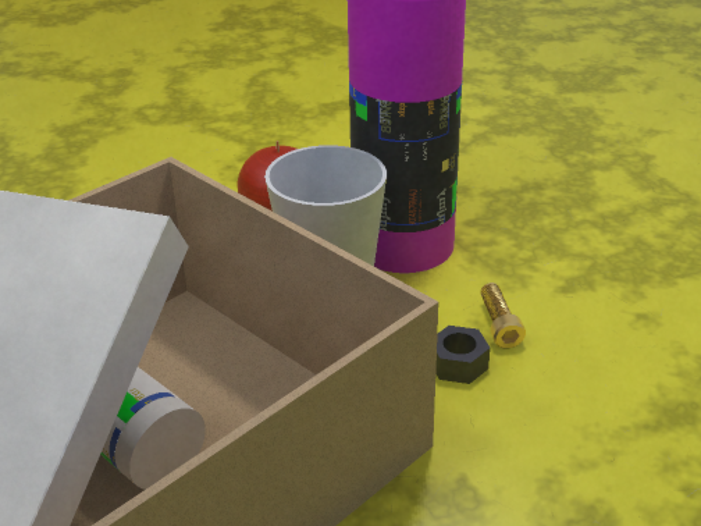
**Tell me how far into the scene the nut at [461, 354] sits, measured from the camera.**
The depth at the nut at [461, 354] is 28.8 inches.

**Kindly provide the distance between the nut at [461, 354] and the box at [4, 391].**
The direct distance between the nut at [461, 354] and the box at [4, 391] works out to 13.1 inches.

**Depth of the box at [4, 391] from the viewer?**
The z-distance from the camera to the box at [4, 391] is 20.5 inches.

**Estimate the distance from the camera to pixel [84, 299].**
The estimated depth of pixel [84, 299] from the camera is 21.3 inches.

**Give me the depth of the bolt at [501, 317].**
The distance from the camera to the bolt at [501, 317] is 28.7 inches.

**Need to know the nearer one: pixel [241, 145] or pixel [49, 457].**
Between pixel [241, 145] and pixel [49, 457], the one that comes first in depth is pixel [49, 457].

**From where this photo was taken, how far away is pixel [98, 471]?**
The z-distance from the camera to pixel [98, 471] is 25.3 inches.

**From this vantage point, how far off is pixel [483, 188]?**
Looking through the camera, pixel [483, 188] is about 36.6 inches away.

